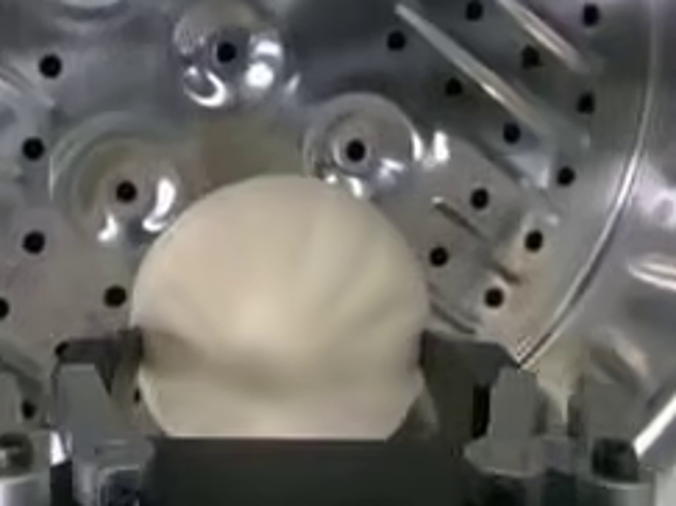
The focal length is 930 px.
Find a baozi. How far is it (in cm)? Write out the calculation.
Location: (276, 309)
Edges: (129, 307), (427, 307)
Size in pixels = 427 − 129 = 298 px
Actual size ≈ 7.8 cm
Distance = focal length × actual size / size in pixels = 930 × 7.8 / 298 = 24.3 cm
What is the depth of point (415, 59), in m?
0.290
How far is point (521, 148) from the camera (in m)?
0.299
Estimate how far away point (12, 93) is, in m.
0.273
